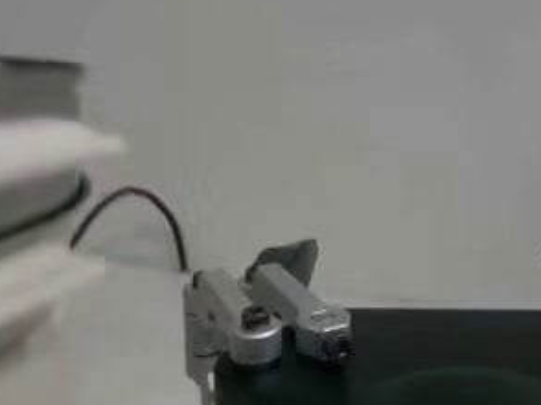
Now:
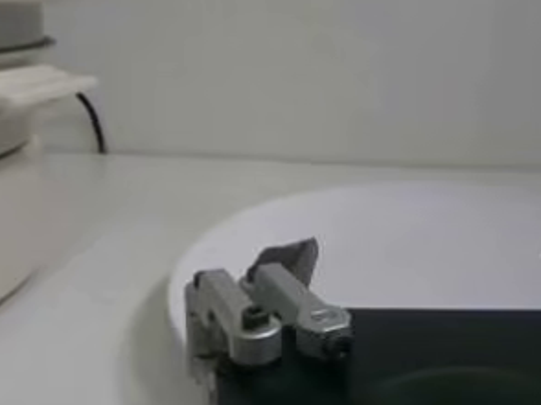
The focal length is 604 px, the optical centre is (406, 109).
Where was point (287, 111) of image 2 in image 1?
[382, 241]
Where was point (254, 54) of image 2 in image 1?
[348, 173]
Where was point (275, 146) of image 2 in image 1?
[366, 280]
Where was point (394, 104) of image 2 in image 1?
[508, 242]
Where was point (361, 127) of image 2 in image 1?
[467, 268]
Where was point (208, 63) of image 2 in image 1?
[298, 180]
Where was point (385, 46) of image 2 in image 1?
[500, 174]
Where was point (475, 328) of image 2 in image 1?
on the gripper
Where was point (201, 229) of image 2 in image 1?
out of view
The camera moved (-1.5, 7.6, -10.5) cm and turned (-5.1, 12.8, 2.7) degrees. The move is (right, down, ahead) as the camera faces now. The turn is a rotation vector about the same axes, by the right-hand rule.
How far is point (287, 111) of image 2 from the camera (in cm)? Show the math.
Same point in image 1: (382, 241)
Lens distortion: small
With the camera's turn undone = (382, 241) rotated by (5.1, -12.8, -2.7) degrees = (250, 193)
Shift in y = 193 − 111 = 82 px
Pixels from centre = 193 − 109 = 84 px
Depth = (focal length × move down − pixels from centre × move ahead) ÷ shift = (604 × 7.6 − 84 × (-10.5)) ÷ 82 = (4590.4 − (-882)) ÷ 82 = 5472.4 ÷ 82 = 66.7 cm
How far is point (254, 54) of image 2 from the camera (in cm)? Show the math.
Same point in image 1: (348, 173)
Lens distortion: small
With the camera's turn undone = (348, 173) rotated by (5.1, -12.8, -2.7) degrees = (209, 127)
Shift in y = 127 − 54 = 73 px
Pixels from centre = 127 − 109 = 18 px
Depth = (focal length × move down − pixels from centre × move ahead) ÷ shift = (604 × 7.6 − 18 × (-10.5)) ÷ 73 = (4590.4 − (-189)) ÷ 73 = 4779.4 ÷ 73 = 65.5 cm
